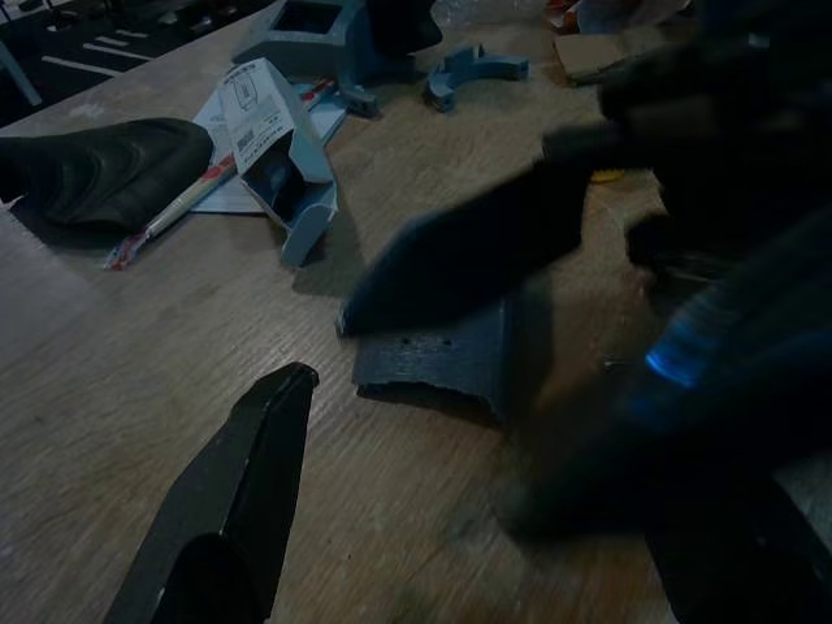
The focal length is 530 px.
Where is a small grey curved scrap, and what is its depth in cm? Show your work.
Location: (466, 65)
Opposite edges: (424, 93), (513, 56)
Size in the image = √((513 − 424)² + (93 − 56)²) = 96 px
Real size ≈ 5.9 cm
Depth = focal length × real size / size in the image = 530 × 5.9 / 96 = 32.6 cm
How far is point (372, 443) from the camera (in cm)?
14.7
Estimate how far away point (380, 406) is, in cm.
15.6
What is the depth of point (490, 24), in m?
0.380
